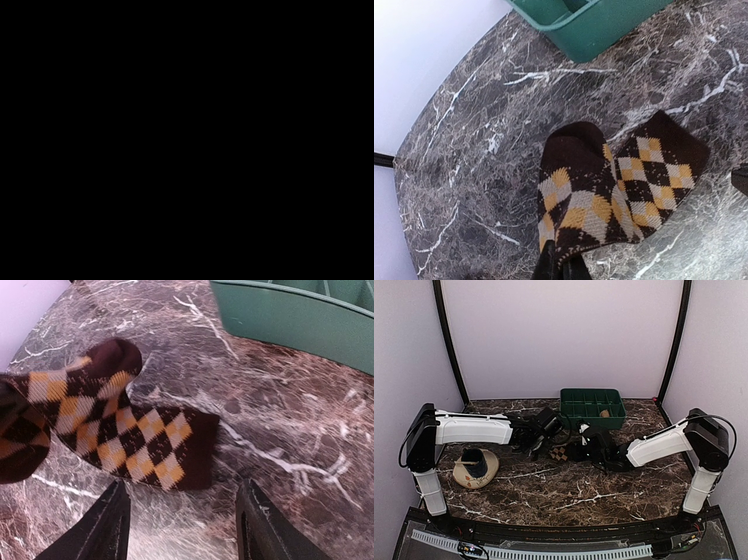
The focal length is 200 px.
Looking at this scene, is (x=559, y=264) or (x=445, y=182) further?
(x=445, y=182)

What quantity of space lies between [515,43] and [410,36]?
23.2cm

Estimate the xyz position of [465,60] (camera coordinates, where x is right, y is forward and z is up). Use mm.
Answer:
(-192, 372, 169)

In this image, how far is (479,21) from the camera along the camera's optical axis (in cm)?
35.4

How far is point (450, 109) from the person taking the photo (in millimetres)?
354

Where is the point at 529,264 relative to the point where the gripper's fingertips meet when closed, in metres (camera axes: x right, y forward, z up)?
(-0.035, 0.122, -0.100)

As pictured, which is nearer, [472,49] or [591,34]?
[591,34]

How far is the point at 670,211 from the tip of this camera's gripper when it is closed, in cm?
12.0

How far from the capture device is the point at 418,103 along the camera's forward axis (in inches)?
16.88

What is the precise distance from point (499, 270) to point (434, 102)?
1.224 ft

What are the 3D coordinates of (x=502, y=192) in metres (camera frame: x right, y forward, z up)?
(-0.071, 0.253, -0.068)

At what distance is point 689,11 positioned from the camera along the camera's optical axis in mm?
184

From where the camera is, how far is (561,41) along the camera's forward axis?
191 millimetres

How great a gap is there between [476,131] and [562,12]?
0.229 m

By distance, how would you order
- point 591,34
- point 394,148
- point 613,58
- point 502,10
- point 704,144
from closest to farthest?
point 704,144 → point 591,34 → point 613,58 → point 502,10 → point 394,148

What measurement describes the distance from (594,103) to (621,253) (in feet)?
0.537

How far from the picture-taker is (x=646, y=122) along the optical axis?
187 mm

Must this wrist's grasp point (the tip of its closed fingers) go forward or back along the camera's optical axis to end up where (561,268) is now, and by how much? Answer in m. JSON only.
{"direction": "back", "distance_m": 0.025}

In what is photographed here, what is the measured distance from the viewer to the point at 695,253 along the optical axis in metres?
0.138

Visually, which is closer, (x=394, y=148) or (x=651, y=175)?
(x=651, y=175)

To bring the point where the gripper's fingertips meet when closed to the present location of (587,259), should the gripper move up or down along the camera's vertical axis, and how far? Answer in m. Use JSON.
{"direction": "down", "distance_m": 0.073}

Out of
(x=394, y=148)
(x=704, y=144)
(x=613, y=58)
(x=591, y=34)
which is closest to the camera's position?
(x=704, y=144)

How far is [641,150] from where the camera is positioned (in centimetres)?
18.1

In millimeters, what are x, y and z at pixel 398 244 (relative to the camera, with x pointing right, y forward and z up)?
(-427, 373, -281)

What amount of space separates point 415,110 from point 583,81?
0.453m

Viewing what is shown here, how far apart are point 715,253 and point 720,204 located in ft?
0.161

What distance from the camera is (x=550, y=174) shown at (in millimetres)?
130
